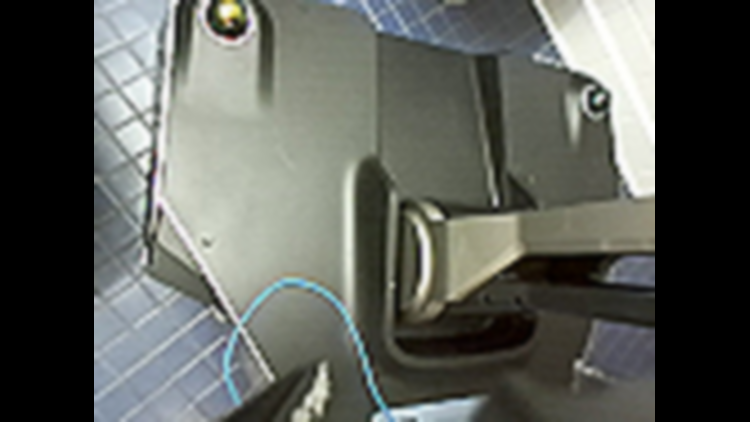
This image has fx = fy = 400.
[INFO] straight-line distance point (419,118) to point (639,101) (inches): 22.6
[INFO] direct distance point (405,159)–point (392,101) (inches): 3.2
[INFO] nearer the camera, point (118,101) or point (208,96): point (208,96)
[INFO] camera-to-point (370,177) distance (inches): 17.1
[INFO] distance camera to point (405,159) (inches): 20.3
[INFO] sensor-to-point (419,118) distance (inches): 21.2
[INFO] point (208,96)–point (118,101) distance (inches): 12.7
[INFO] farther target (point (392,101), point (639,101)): point (639,101)
